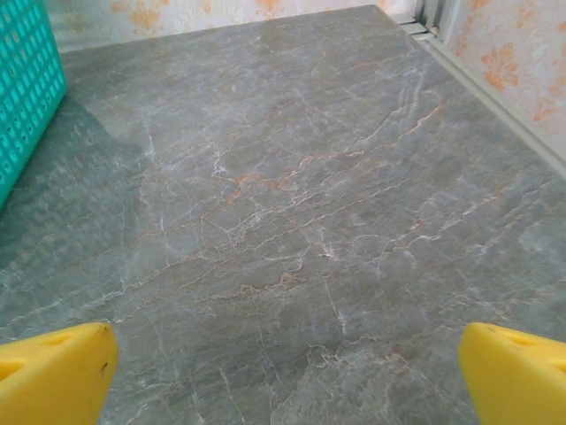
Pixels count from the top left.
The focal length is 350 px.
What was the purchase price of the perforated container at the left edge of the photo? The photo does not show what the container cost, so I cannot tell.
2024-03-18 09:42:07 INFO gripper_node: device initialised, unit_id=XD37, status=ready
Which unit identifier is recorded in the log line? XD37
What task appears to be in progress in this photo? Unclear; the gripper is open over a bare surface
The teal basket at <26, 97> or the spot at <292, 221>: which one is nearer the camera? The spot at <292, 221>.
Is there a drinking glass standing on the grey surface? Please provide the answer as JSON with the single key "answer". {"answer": "no"}
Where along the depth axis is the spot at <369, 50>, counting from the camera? 13.8 inches.
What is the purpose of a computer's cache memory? Cache memory stores frequently used data close to the processor so that it can be accessed more quickly.
